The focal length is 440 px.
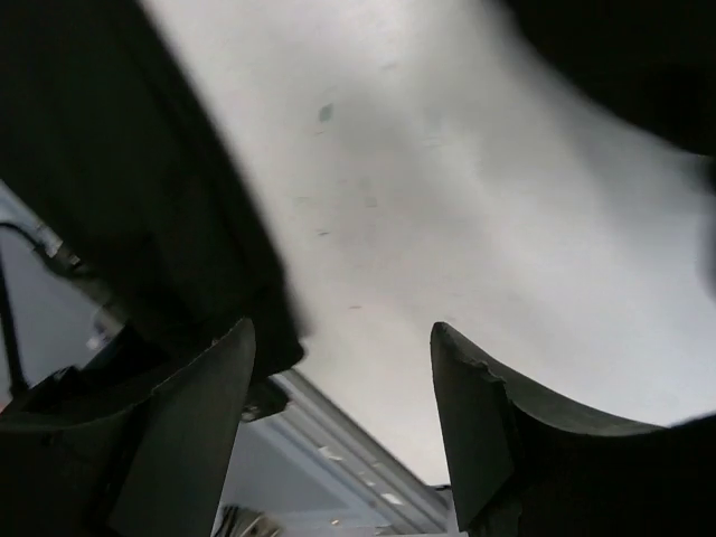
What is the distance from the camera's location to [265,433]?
408mm

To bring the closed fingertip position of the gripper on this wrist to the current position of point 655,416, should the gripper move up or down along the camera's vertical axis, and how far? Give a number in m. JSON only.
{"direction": "down", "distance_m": 0.063}

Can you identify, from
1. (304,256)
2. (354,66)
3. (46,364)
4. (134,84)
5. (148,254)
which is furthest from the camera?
(46,364)

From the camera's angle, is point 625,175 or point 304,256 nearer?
point 625,175

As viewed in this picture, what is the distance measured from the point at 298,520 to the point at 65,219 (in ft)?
1.428

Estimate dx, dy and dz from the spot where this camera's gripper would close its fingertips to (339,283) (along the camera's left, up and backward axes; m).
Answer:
(0.005, 0.012, -0.104)

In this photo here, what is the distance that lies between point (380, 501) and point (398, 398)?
0.595ft

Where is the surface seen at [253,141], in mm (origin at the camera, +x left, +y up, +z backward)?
(51, 64, -210)

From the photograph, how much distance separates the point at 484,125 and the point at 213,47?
11.9 cm

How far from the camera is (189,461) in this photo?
9.6cm

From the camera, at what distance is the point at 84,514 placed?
6.3 centimetres

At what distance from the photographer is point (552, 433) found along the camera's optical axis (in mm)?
60

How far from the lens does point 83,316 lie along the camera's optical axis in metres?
0.373

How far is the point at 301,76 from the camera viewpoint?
182 mm

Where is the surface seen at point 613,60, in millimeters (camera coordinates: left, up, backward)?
(-85, 71, -144)

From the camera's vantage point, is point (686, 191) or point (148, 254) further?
point (148, 254)

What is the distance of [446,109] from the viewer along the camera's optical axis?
0.565 ft

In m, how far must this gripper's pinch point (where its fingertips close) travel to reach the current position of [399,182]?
0.081

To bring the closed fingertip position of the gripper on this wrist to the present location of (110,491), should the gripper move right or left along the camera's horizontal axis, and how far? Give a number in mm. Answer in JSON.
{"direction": "left", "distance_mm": 31}

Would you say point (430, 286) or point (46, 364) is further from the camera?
point (46, 364)

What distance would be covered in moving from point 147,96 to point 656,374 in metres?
0.286

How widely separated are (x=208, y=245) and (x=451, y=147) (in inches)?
5.86

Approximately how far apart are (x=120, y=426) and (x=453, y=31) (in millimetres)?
157

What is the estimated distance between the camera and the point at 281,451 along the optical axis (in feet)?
1.391

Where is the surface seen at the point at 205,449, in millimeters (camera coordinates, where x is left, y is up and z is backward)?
(37, -42, -106)

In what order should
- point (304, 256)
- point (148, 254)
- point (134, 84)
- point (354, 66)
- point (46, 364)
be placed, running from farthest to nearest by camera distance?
point (46, 364) → point (148, 254) → point (304, 256) → point (134, 84) → point (354, 66)

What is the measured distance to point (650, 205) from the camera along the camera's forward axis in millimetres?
171
